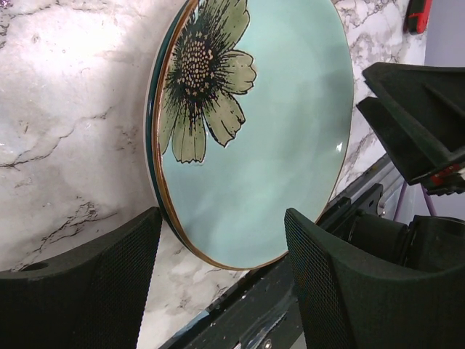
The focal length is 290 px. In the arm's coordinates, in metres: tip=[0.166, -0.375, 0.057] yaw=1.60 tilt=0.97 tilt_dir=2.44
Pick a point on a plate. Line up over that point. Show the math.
Plate: pixel (251, 94)
Where the gripper would land: (191, 203)
Gap right in the image ≈ 0.053 m
Gap up in the image ≈ 0.064 m
Image right, in the arm's axes = (cos(yaw), sin(yaw)) = (cos(1.60), sin(1.60)) = (-0.029, 1.000)
Image up, in the arm's axes = (-sin(yaw), cos(yaw)) = (-1.000, -0.029)
Move = gap right × image right + gap up × image up = 0.053 × (-0.029, 1.000) + 0.064 × (-1.000, -0.029) = (-0.066, 0.051) m
Target = tip + move = (0.166, -0.375) + (-0.066, 0.051) = (0.100, -0.324) m
Length of the move = √((-0.066)² + 0.051²) = 0.083 m
Lined up before moving (within 0.02 m)? 0.083 ≥ 0.02, so no
